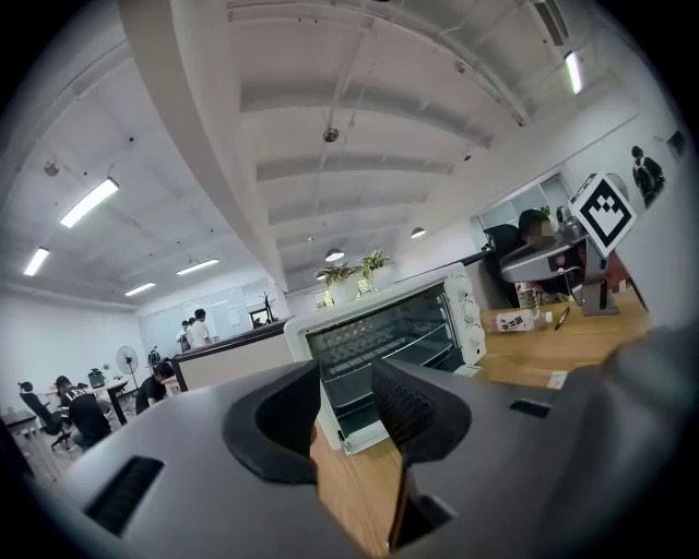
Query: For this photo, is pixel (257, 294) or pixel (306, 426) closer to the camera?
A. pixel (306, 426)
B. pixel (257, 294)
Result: A.
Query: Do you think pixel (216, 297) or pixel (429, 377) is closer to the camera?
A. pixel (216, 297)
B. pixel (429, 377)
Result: B.
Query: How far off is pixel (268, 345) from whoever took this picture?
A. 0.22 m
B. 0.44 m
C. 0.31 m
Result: B.
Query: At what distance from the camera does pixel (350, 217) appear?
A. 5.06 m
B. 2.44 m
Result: A.
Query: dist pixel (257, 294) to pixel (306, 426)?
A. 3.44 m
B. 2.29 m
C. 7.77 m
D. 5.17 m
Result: D.
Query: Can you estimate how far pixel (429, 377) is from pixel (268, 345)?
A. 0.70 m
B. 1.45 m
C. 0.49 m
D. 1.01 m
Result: C.
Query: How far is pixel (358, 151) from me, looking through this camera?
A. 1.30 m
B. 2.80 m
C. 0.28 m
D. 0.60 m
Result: B.
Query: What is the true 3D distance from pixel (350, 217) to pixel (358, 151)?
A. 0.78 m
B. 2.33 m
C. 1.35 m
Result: B.
